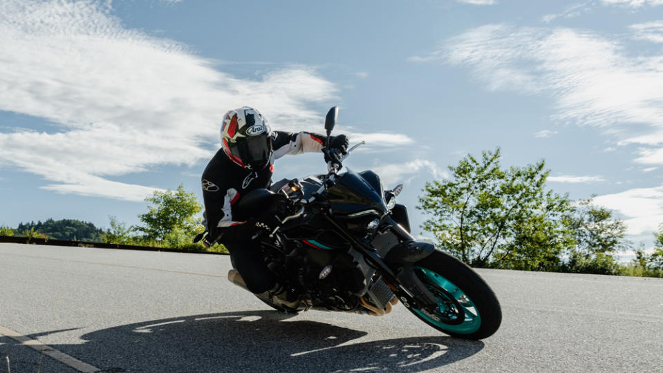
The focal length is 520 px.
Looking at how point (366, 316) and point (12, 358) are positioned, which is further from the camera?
point (366, 316)

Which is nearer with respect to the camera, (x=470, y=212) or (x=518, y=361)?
(x=518, y=361)

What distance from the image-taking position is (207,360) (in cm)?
392

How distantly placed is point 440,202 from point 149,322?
37.9 m

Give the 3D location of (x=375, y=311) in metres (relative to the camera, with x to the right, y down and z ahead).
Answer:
(0.36, 1.03, 4.27)

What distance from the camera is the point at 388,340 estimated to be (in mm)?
4375

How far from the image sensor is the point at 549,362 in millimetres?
3656

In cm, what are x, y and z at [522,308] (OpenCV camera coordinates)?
(220, 141, 598)

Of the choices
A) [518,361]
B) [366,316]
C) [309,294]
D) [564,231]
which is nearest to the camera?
[518,361]

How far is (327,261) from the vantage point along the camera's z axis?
4172mm

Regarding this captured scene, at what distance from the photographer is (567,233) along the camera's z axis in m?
41.6

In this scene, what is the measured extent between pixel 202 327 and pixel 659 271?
52.8 ft

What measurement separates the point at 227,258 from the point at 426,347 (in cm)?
1138

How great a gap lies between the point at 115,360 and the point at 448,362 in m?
2.49

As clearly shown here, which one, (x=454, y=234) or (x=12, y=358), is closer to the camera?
(x=12, y=358)

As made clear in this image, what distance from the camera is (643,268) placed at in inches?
682

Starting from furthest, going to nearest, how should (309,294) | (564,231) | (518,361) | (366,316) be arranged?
(564,231)
(366,316)
(309,294)
(518,361)

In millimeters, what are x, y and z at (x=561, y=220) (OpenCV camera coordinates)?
(18468, 2753, 41688)

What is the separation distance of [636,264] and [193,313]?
17921 mm

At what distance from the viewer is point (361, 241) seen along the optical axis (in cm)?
407

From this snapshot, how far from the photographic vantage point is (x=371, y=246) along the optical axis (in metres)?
4.09

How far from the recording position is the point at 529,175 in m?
42.8

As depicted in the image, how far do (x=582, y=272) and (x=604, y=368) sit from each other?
13.1 m
